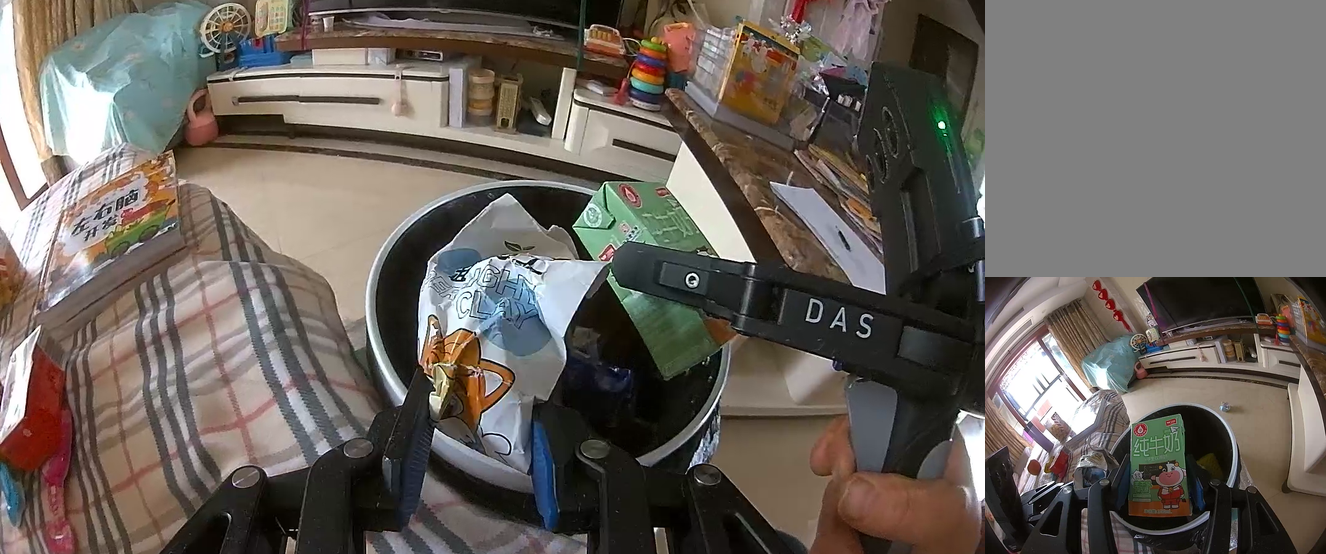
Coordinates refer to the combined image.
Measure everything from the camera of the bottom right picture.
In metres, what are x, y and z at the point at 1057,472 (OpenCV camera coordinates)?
(-0.296, 0.146, 0.281)

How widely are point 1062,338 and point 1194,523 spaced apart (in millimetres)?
2898

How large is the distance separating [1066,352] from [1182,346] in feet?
6.919

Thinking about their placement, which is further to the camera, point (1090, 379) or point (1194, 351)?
point (1090, 379)

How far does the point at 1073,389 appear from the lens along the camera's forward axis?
2.225m

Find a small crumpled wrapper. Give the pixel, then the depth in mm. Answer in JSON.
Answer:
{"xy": [1225, 407], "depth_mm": 775}

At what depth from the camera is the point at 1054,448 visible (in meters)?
0.497

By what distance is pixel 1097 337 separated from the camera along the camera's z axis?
2087mm

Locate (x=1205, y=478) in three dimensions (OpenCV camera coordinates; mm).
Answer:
(31, 37, 77)

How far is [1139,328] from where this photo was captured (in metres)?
1.642

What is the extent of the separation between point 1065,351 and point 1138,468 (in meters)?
2.740

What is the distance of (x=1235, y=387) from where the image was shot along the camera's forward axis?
0.897m

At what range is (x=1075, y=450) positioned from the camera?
33.8 cm

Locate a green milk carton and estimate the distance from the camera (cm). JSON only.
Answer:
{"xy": [1158, 464], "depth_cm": 9.8}

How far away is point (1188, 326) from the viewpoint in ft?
3.639

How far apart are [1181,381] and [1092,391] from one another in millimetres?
1883

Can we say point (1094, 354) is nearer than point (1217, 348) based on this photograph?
No

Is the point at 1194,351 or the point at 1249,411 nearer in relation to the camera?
the point at 1249,411

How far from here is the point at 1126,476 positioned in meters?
0.092
